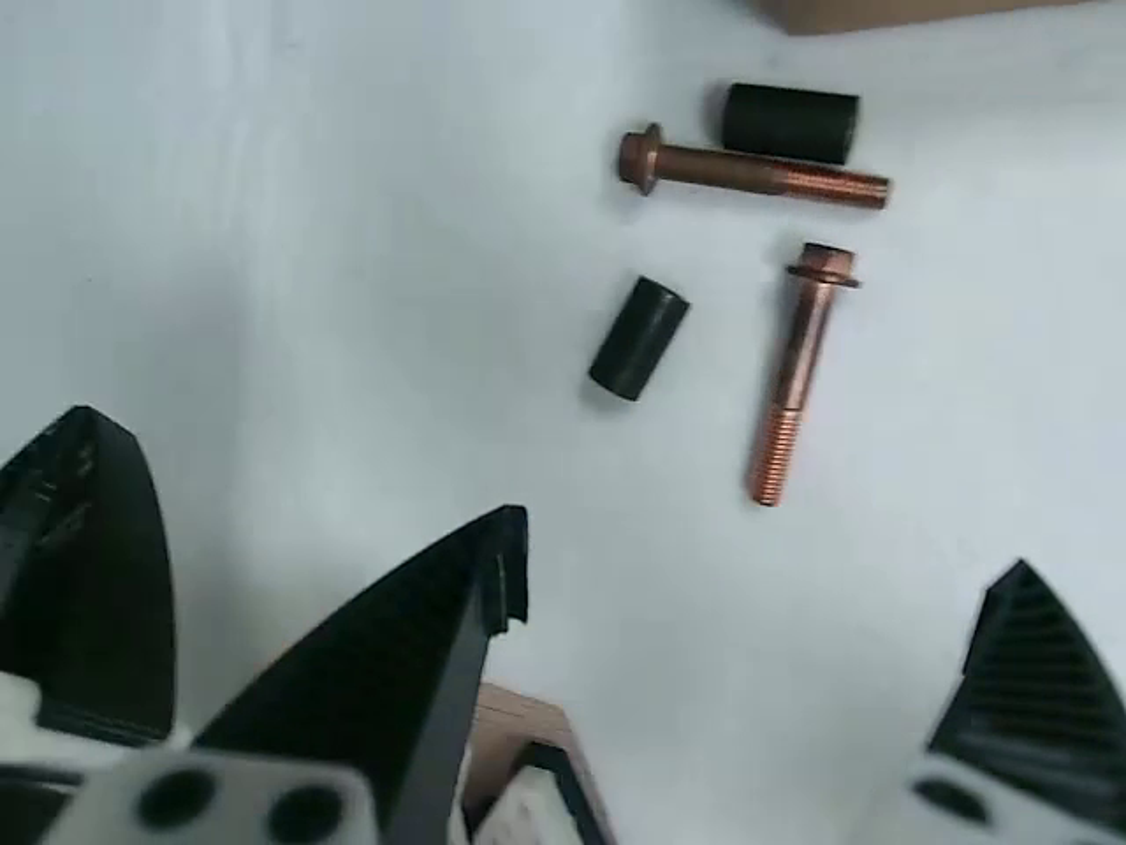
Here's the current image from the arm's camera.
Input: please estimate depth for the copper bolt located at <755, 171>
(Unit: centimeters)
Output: Around 21.7cm.
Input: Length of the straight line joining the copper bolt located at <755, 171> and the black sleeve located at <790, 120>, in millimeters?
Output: Around 16mm.
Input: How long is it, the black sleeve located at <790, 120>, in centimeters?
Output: Around 3.5cm.
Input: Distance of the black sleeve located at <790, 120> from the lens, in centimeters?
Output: Around 20.7cm.
